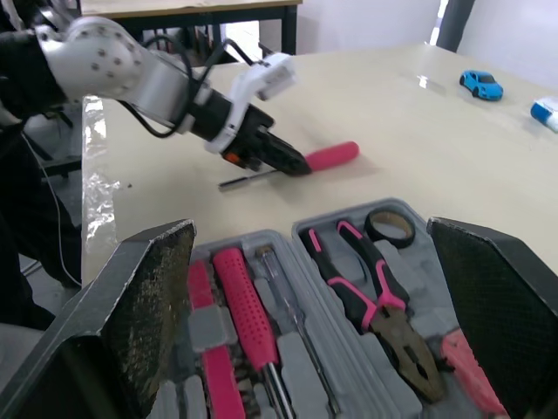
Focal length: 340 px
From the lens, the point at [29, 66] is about 0.25 m away.
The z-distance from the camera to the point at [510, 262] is 0.07 m.
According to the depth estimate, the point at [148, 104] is 0.29 m from the camera.
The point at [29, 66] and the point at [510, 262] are 0.32 m apart.
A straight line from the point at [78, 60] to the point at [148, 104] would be 0.06 m long.
